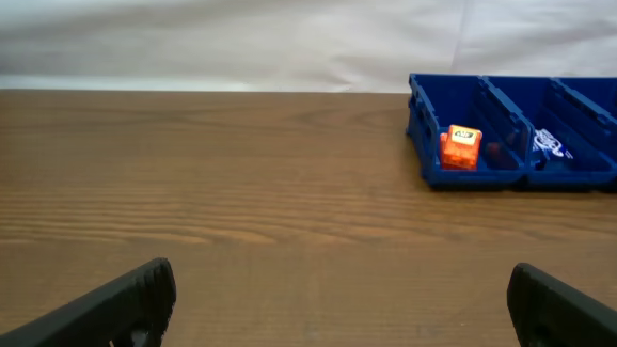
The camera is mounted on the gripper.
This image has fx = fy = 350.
(1) Determine the axial distance between the fingertips and the blue three-compartment tray near (x=611, y=121). Report lengths in m. Return JSON.
Solution: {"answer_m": 0.288}
(2) Lateral shift needed to align the end effector with the blue three-compartment tray near (x=611, y=121) (m)? Return JSON. Use signs: + is right.
Solution: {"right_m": 0.274}
(3) Check the distance from my fingertips to the orange candy near (x=461, y=142). Report lengths in m. Return JSON.
Solution: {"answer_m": 0.330}
